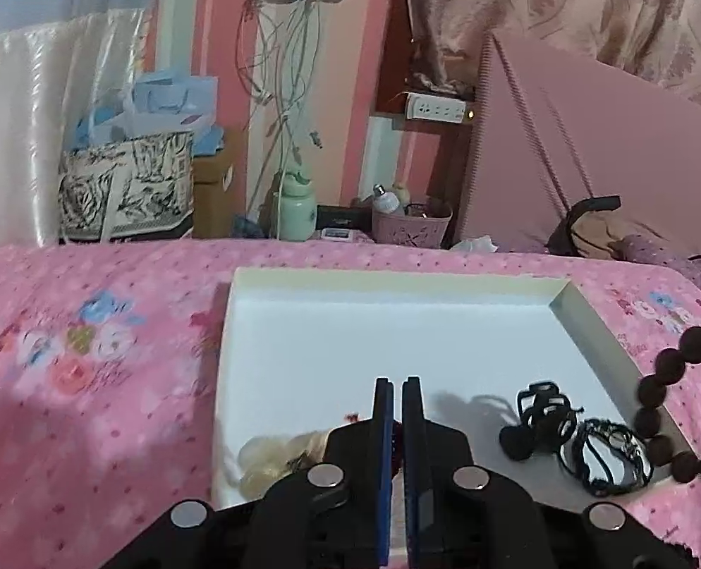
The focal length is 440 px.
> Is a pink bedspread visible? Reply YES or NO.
YES
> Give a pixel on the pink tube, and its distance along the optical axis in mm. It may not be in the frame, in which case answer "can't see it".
can't see it
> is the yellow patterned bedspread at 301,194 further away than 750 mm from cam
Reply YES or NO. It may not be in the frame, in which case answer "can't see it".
can't see it
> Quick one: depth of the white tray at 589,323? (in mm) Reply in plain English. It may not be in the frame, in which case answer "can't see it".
The camera is separated from the white tray at 589,323 by 374 mm.
